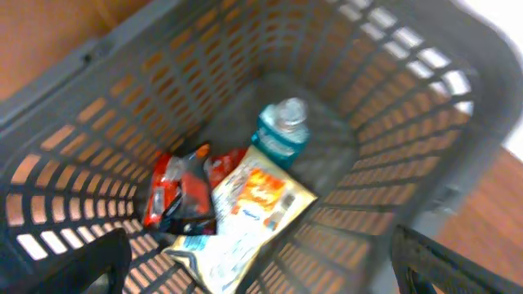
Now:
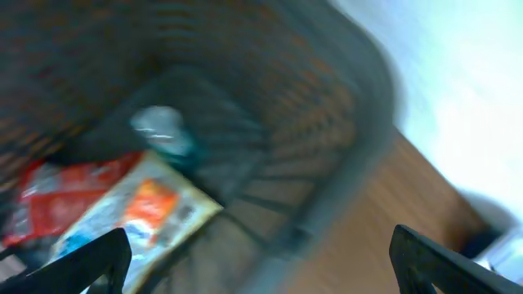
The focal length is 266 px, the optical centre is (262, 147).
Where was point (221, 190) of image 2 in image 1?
[314, 184]
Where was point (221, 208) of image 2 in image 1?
[316, 199]
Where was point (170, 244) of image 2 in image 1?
[276, 228]
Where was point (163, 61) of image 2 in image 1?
[261, 70]
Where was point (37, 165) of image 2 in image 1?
[167, 158]
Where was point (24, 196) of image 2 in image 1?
[158, 183]
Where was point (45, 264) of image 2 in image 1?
[171, 243]
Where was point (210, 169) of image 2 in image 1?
[304, 164]
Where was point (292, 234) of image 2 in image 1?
[439, 193]
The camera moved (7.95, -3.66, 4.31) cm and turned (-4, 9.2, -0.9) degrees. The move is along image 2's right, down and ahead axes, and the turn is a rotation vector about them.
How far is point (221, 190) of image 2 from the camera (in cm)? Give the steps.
In image 1: (314, 184)
Lens distortion: small
Corrected for the turn = (314, 184) rotated by (4, -9.2, 0.9) degrees = (270, 165)
Shift in x = 270 - 221 = 49 px
Pixels from centre = 270 - 262 = 8 px
Depth = (focal length · move right - pixels from centre · move ahead) / shift = (266 · 7.95 - 8 · 4.31) / 49 = (2114.7 - 34.48) / 49 = 2080.22 / 49 = 42.5 cm
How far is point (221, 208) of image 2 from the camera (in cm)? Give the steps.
In image 1: (316, 199)
Lens distortion: small
Corrected for the turn = (316, 199) rotated by (4, -9.2, 0.9) degrees = (272, 180)
Shift in x = 272 - 221 = 51 px
Pixels from centre = 272 - 262 = 10 px
Depth = (focal length · move right - pixels from centre · move ahead) / shift = (266 · 7.95 - 10 · 4.31) / 51 = (2114.7 - 43.1) / 51 = 2071.6 / 51 = 40.6 cm
